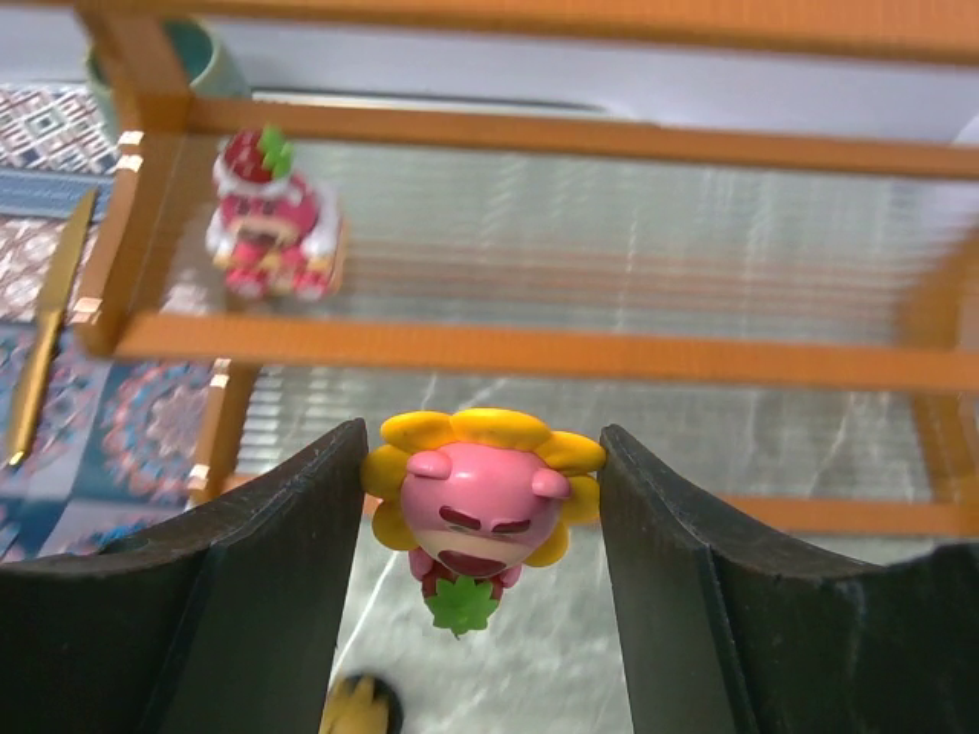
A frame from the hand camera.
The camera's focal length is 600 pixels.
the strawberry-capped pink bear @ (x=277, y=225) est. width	4.8 cm
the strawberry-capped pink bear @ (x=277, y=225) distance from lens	23.5 cm
